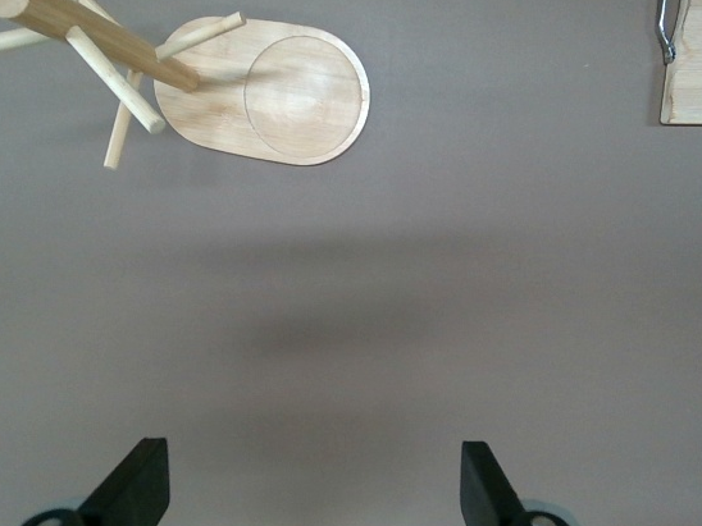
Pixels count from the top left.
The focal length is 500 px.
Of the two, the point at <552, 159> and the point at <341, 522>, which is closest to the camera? point at <552, 159>
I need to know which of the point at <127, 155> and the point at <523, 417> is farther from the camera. point at <523, 417>
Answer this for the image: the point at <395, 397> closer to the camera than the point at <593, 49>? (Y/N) N
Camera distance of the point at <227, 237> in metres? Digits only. 0.541
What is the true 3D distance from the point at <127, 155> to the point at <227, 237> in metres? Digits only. 0.134
